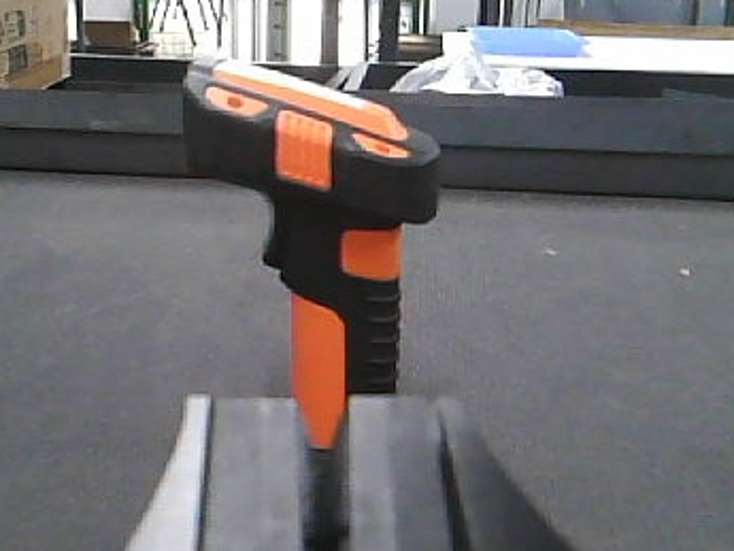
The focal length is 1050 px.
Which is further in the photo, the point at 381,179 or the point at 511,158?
the point at 511,158

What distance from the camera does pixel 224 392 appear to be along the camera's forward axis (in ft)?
1.852

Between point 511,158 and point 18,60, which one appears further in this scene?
point 18,60

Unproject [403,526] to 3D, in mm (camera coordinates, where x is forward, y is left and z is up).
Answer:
(93, -3, -21)

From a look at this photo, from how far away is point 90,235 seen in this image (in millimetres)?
816

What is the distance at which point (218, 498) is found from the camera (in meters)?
0.096

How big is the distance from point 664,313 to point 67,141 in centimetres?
58.4

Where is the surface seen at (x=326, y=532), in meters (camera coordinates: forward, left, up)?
(0.124, 0.005, -0.029)

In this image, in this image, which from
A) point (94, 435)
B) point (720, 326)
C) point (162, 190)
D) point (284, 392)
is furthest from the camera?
point (162, 190)

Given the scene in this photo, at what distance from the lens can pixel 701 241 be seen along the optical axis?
2.730ft

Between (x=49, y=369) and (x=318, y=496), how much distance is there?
518 millimetres

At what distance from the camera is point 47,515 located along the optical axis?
44.9cm

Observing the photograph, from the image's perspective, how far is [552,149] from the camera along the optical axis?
3.139ft

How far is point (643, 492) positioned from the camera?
18.87 inches

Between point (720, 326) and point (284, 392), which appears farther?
point (720, 326)

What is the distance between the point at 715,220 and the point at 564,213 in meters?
0.122

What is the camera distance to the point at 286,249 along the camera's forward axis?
0.423 metres

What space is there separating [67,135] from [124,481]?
587 mm

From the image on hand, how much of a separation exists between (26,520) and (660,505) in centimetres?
26.8

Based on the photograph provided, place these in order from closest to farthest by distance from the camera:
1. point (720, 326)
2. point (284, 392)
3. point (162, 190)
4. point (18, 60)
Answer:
point (284, 392) → point (720, 326) → point (162, 190) → point (18, 60)

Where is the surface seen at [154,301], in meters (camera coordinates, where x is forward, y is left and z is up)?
(0.686, 0.139, -0.017)

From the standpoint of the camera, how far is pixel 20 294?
69.2 cm

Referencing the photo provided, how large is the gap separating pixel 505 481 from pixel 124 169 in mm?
934
